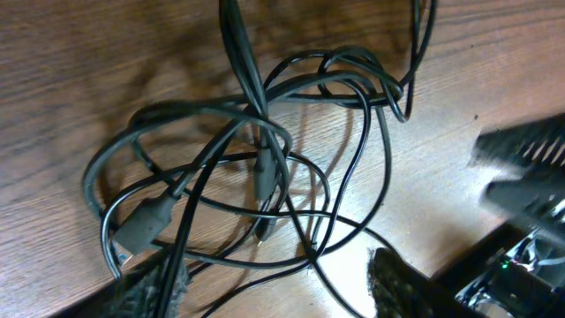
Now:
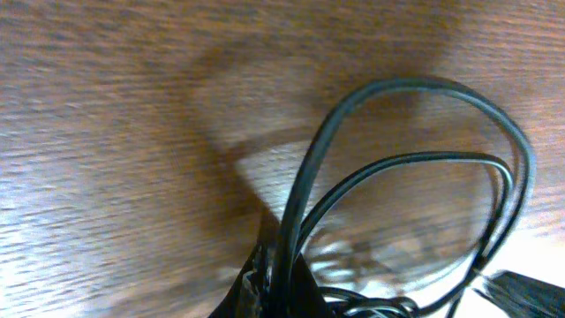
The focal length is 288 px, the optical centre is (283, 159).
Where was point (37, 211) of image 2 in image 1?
out of view
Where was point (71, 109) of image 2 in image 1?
out of view
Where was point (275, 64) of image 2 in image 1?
out of view
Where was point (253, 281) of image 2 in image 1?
on the gripper
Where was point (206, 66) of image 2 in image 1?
out of view
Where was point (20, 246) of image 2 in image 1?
out of view
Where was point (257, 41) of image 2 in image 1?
out of view
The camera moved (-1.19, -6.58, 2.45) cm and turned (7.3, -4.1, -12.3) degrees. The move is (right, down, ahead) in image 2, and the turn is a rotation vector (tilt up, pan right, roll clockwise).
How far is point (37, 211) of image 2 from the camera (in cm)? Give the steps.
Match in image 1: out of view, so can't triangulate
Depth by eye ≈ 6.9 cm
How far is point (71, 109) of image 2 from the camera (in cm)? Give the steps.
Match in image 1: out of view, so can't triangulate
Depth by eye ≈ 6.3 cm
